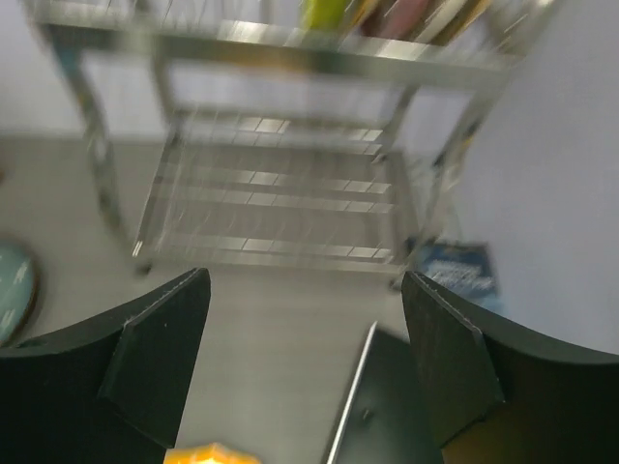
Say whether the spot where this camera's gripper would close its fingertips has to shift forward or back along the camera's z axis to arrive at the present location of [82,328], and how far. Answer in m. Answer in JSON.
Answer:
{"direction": "back", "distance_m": 0.065}

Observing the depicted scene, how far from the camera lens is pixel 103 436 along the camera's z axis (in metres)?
0.08

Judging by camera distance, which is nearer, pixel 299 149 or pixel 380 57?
pixel 380 57

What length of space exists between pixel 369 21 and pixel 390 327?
39.9cm

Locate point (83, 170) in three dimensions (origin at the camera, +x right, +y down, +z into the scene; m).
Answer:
(-0.382, -0.102, 0.631)

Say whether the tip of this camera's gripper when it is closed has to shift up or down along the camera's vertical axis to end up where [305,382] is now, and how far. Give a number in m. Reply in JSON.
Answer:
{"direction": "down", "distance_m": 0.179}

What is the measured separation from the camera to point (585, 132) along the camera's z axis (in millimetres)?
437

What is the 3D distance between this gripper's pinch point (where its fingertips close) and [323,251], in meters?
0.45

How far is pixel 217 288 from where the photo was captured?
1.800 feet

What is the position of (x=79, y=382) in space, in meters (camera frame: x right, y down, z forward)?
(-0.041, 0.027, 0.067)

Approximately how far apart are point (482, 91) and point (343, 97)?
37.6cm

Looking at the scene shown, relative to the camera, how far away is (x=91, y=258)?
1.807 feet

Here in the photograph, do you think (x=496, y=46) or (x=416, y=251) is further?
(x=416, y=251)

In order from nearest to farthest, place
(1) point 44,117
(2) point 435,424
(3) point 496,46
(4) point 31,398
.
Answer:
(4) point 31,398
(2) point 435,424
(3) point 496,46
(1) point 44,117

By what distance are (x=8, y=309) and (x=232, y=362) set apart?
30.5 centimetres

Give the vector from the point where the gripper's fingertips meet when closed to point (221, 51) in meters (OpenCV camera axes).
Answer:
(-0.061, -0.147, 0.120)

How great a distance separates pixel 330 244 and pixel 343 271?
0.05m

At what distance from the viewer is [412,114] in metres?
0.68

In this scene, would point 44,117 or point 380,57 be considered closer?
point 380,57

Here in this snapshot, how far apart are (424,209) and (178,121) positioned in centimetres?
45.5

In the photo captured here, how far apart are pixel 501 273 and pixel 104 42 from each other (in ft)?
1.92

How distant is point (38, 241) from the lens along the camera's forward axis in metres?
0.56

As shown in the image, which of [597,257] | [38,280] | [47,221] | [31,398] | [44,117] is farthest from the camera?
[44,117]

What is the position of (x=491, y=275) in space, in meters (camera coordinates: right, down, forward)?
(0.290, 0.070, 0.604)

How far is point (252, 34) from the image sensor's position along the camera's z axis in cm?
25.9

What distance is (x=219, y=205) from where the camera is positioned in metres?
0.62

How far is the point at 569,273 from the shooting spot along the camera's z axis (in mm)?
457
